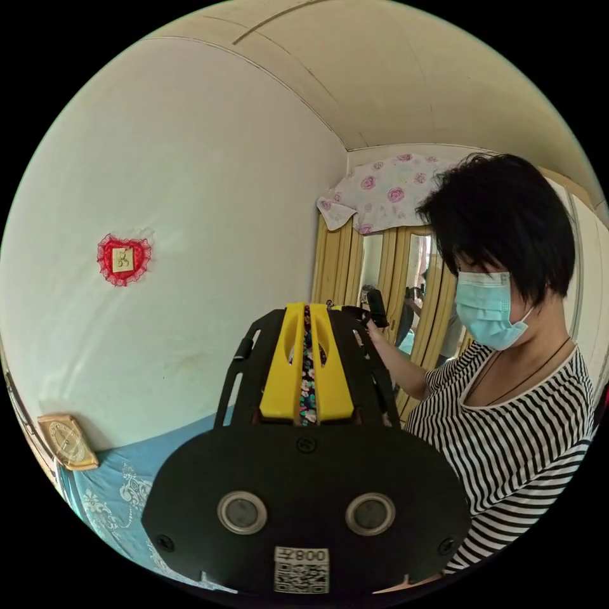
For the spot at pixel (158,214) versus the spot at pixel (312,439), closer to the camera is the spot at pixel (312,439).
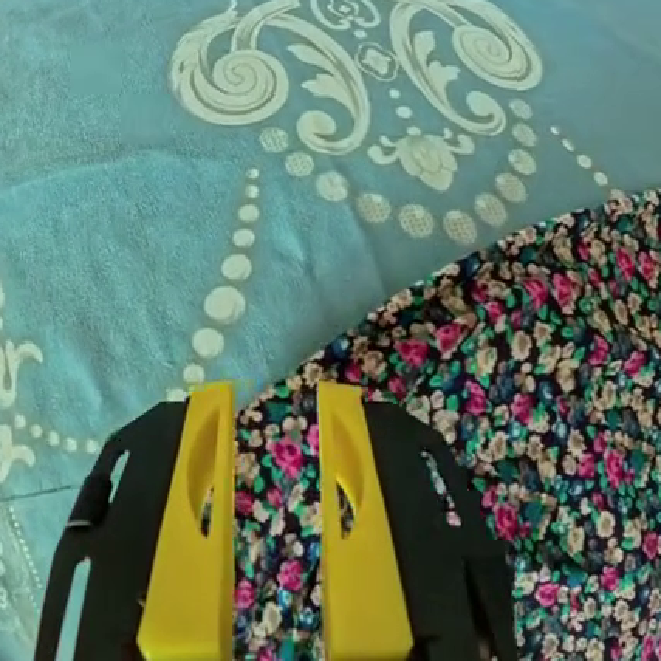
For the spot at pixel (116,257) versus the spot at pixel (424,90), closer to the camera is the spot at pixel (116,257).
